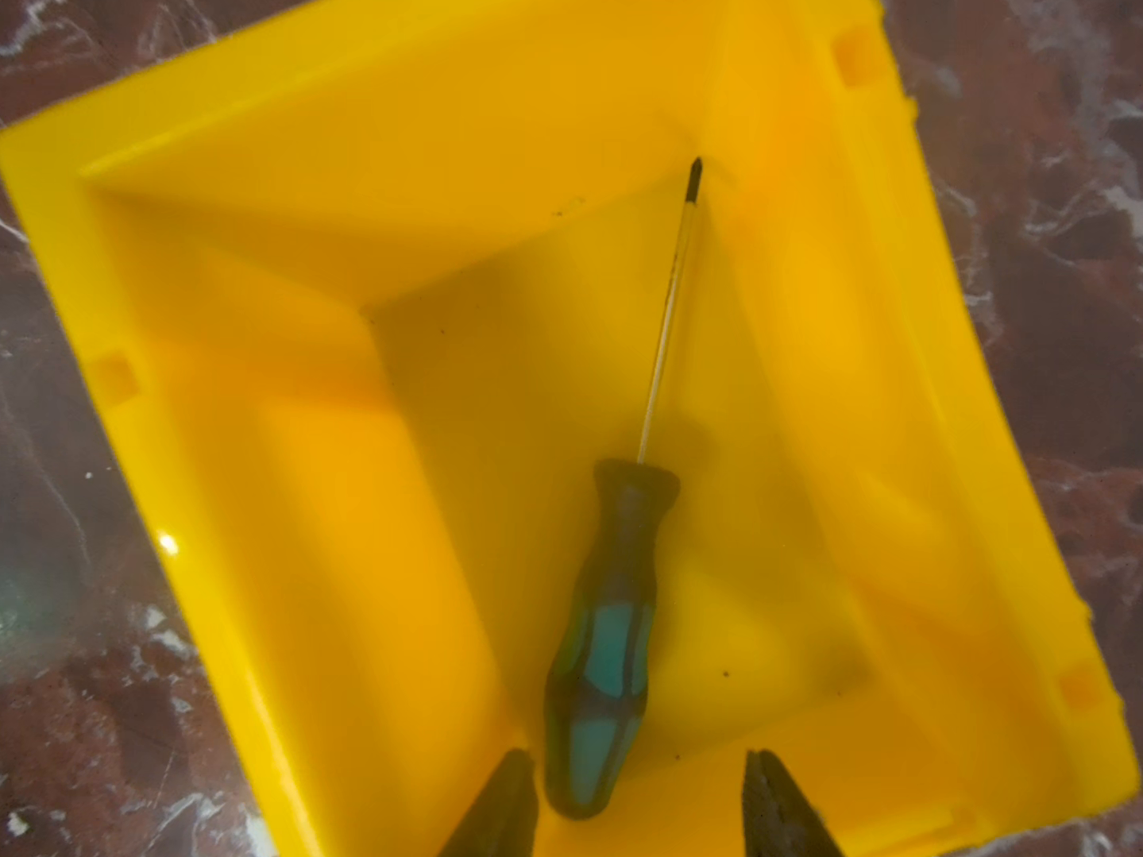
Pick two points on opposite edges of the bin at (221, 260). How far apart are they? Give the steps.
Actual size ~ 11.6 cm
Opposite edges: (174, 591), (968, 317)
Size in pixels = sqrt((968 - 174)**2 + (591 - 317)**2) = 840 px
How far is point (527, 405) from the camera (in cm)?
14.6
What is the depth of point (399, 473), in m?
0.135
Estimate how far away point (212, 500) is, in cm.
7.9
